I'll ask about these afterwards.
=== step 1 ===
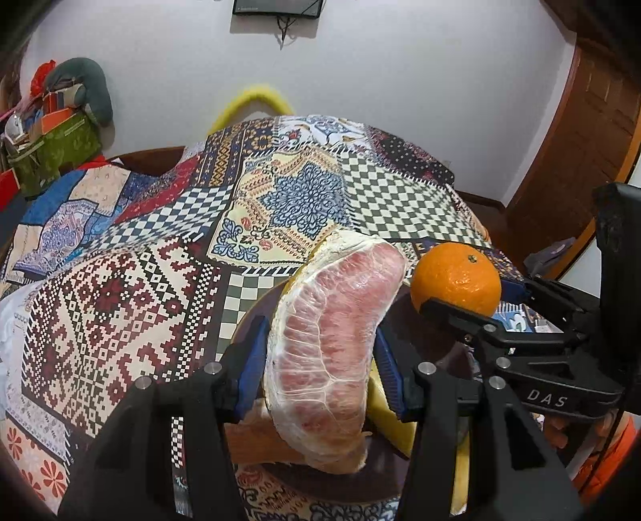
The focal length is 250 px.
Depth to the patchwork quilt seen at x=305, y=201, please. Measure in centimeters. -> Somewhere near 32.2 cm.
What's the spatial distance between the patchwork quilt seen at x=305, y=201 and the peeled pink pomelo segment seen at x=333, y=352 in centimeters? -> roughly 25.4 cm
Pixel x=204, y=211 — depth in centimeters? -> I'd estimate 29.8 cm.
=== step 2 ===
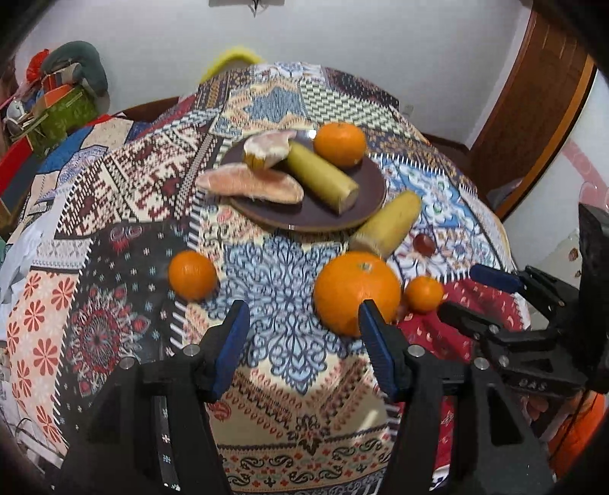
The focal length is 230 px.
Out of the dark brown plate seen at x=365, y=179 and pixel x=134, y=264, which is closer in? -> Pixel x=134, y=264, by the look of it.
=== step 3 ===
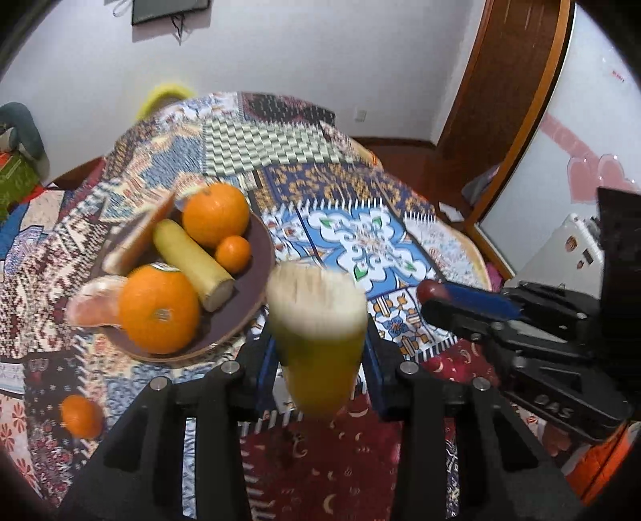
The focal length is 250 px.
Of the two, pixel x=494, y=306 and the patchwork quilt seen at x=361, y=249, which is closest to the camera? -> That would be pixel x=494, y=306.
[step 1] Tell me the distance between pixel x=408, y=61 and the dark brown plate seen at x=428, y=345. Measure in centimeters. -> Close to 140.7 cm.
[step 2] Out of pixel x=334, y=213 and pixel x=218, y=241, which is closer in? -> It looks like pixel x=218, y=241 is nearer.
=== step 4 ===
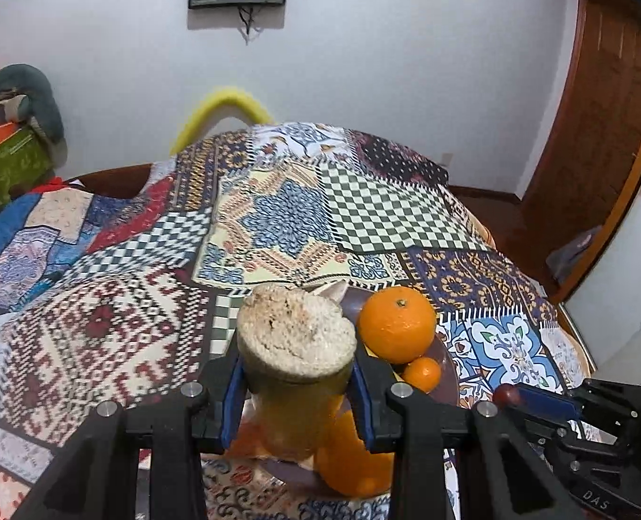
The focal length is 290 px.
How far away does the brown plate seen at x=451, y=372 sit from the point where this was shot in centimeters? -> Approximately 22.2 cm.
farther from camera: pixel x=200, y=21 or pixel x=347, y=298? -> Pixel x=200, y=21 sits farther back.
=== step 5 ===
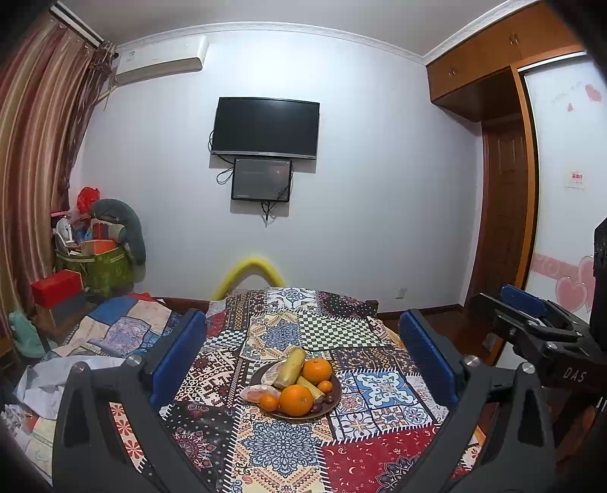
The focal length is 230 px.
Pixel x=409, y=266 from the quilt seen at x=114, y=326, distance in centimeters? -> Approximately 211.1 cm.
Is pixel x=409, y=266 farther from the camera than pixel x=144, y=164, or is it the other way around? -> Pixel x=409, y=266, it's more distant.
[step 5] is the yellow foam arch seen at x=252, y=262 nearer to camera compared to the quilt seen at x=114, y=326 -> no
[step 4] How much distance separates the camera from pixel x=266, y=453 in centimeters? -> Roughly 15.4 cm.
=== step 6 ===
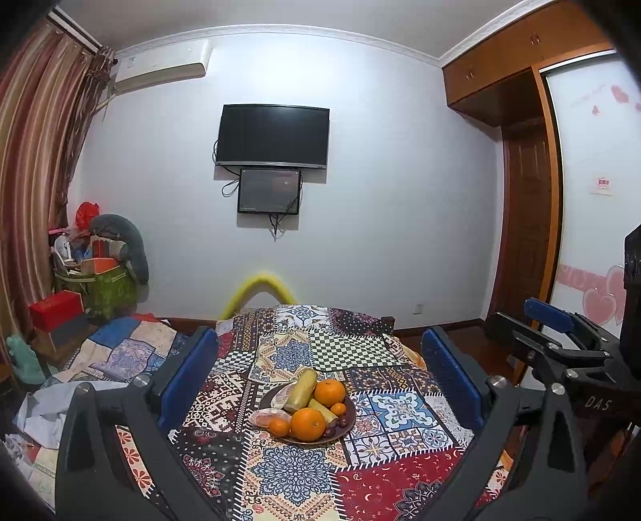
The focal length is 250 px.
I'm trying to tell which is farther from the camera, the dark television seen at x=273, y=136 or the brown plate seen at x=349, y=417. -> The dark television, by depth.
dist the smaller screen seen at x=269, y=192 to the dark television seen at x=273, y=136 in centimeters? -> About 37.8 cm, straight-line.
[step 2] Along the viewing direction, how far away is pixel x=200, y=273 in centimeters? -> Around 15.1 cm.
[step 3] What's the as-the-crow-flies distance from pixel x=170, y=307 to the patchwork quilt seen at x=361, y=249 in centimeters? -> ~18.9 cm
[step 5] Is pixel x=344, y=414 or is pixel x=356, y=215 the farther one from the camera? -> Pixel x=356, y=215, I'd say.
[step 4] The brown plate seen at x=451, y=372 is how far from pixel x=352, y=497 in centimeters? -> I'd say 13.4 cm.
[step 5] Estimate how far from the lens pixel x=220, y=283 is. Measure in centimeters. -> It's about 166.1 cm away.
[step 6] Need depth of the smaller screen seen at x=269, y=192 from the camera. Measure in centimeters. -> 149.9 cm from the camera.
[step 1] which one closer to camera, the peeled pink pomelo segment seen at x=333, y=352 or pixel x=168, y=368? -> The peeled pink pomelo segment seen at x=333, y=352.
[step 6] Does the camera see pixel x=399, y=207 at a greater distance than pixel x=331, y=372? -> yes
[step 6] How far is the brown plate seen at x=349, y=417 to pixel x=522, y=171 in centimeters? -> Roughly 232.3 cm in a straight line.
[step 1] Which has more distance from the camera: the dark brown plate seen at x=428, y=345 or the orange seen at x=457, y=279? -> The dark brown plate is further away.
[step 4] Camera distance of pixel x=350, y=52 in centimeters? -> It's about 108.5 cm away.
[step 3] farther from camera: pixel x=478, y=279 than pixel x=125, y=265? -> yes
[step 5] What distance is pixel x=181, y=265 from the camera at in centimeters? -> That's 158.6 cm.
